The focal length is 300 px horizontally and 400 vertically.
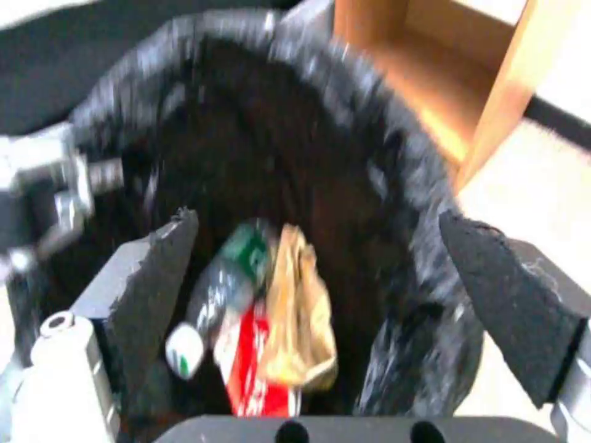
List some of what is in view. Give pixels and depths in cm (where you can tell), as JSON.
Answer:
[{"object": "red-and-white wrapper", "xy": [249, 362], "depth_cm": 30.3}, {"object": "crumpled brown paper bag", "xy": [298, 313], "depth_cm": 31.4}, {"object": "clear bottle", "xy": [212, 301]}]

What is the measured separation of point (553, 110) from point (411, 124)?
2.546ft

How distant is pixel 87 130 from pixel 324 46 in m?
0.170

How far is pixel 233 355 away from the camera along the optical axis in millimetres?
301

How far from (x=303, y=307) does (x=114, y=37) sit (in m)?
0.454

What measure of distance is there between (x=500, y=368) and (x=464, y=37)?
60.4cm

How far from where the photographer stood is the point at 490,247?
3.69 inches

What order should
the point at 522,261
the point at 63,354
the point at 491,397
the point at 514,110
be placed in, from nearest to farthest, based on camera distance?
the point at 63,354
the point at 522,261
the point at 491,397
the point at 514,110

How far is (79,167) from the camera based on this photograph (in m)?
0.194

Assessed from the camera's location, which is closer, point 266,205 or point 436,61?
point 266,205

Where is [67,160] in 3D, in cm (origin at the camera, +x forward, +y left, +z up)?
(18.8, 14.5, 3.0)

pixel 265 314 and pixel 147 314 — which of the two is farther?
pixel 265 314

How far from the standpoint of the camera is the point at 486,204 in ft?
2.162

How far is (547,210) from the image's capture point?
0.645 metres

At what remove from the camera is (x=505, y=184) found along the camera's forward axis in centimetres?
68.6

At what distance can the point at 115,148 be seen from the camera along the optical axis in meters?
0.220

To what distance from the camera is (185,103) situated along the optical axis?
9.68 inches

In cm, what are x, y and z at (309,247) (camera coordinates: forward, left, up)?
(33.2, -1.5, -2.0)
